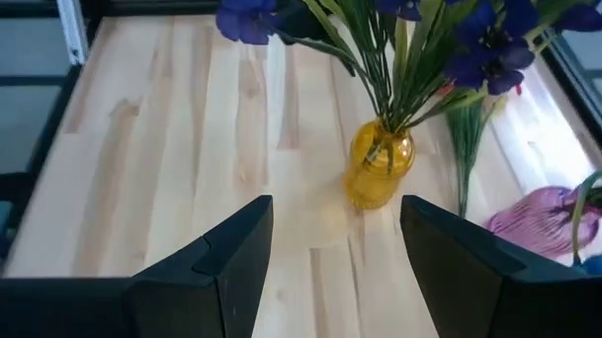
Hooking the pink vase @ (532, 224) and towing it leftward across the picture would take it which way, away from the centre or toward the centre?
(a) toward the centre (b) away from the centre
a
Looking through the back of a transparency of this image, is the pink vase @ (532, 224) on the left or right of the yellow vase @ (383, 150)?
(a) right (b) left
b
Suppose the picture is drawn on a screen starting at its bottom row. Which shows up first, the yellow vase @ (383, 150) or the pink vase @ (532, 224)?
(a) the yellow vase (b) the pink vase
b
